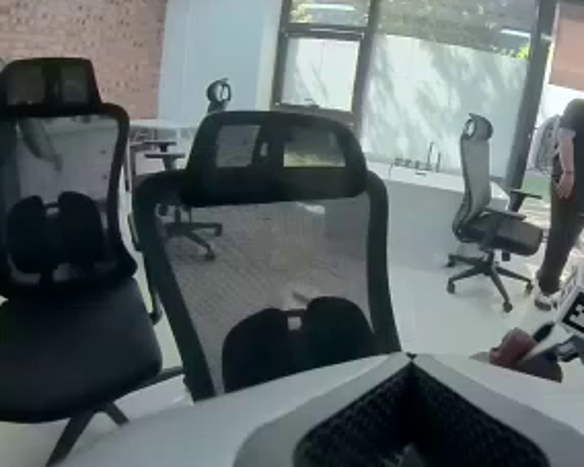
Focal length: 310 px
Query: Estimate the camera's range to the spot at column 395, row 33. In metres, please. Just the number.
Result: 2.58
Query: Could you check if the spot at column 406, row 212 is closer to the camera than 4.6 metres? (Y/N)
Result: Y
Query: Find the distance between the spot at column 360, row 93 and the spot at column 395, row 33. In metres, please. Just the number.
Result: 0.70
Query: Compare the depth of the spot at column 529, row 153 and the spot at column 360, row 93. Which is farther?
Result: spot at column 360, row 93
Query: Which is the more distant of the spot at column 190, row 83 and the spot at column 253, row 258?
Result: spot at column 190, row 83
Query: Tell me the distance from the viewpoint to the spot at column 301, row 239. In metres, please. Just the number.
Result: 0.64
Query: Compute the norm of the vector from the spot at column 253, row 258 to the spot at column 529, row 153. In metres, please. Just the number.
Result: 2.96
